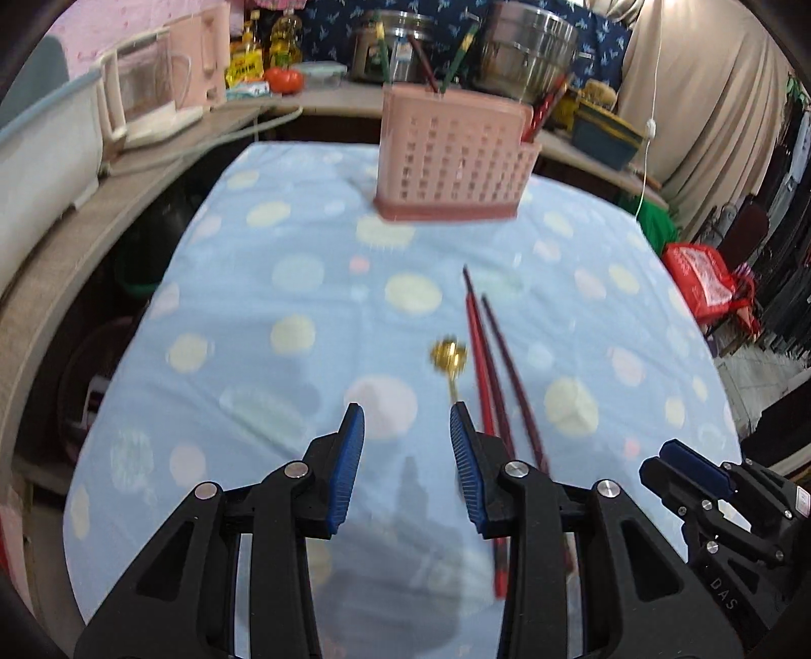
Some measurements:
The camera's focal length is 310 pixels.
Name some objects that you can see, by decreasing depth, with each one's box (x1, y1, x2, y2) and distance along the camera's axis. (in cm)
- green plastic bag: [617, 194, 679, 257], 75.0 cm
- red tomato: [265, 67, 304, 94], 54.4 cm
- pink plastic basket: [375, 84, 540, 221], 28.0 cm
- red chopstick: [463, 267, 509, 600], 24.9 cm
- gold spoon: [430, 336, 467, 404], 22.9 cm
- red chopstick: [482, 296, 549, 475], 20.9 cm

